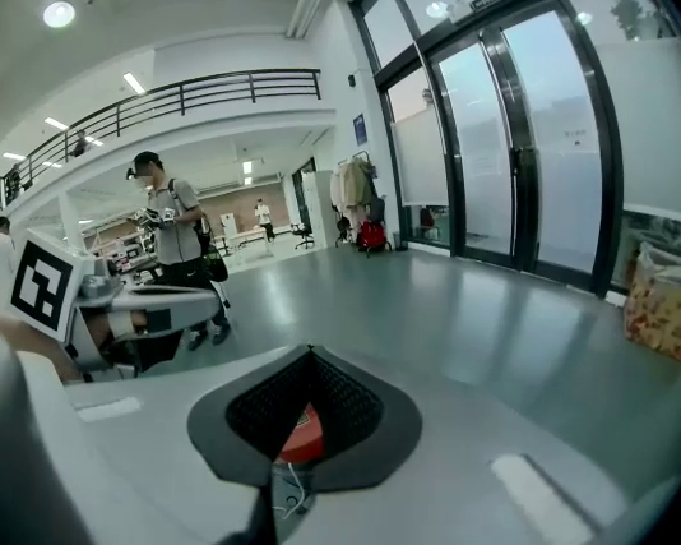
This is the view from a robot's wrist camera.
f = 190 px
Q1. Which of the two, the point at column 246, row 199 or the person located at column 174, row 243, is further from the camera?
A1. The point at column 246, row 199.

